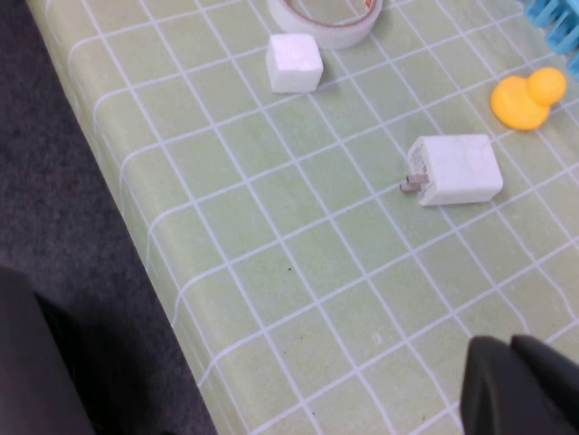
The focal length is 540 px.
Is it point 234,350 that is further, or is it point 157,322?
point 157,322

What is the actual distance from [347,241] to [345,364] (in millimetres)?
81

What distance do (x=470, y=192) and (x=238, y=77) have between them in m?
0.183

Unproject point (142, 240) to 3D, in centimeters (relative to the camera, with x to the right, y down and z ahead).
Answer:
(-9.5, 1.1, 37.2)

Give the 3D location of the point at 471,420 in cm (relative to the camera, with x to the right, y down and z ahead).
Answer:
(3.8, 3.9, 10.9)

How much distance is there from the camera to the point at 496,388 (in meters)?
0.091

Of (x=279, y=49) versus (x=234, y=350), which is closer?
(x=234, y=350)

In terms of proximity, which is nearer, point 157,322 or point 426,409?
point 426,409

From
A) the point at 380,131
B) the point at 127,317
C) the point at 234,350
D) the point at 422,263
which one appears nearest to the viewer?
the point at 234,350

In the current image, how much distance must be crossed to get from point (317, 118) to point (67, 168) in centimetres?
62.5

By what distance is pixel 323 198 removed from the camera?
1.223 feet

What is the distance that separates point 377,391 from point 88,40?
0.304 m

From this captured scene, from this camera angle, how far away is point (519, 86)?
0.418 meters

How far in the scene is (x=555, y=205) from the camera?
410 mm

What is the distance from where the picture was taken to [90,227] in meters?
0.866

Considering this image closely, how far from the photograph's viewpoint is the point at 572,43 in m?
0.463

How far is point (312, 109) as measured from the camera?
1.315 feet

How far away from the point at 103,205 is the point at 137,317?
19.4 cm

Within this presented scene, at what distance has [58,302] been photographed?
811mm

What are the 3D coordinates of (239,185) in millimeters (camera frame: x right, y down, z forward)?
(-29, -26, 364)

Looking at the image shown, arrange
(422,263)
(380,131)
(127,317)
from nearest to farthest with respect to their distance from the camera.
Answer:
(422,263) < (380,131) < (127,317)

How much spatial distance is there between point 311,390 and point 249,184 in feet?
0.451

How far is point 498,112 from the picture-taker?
0.428 metres
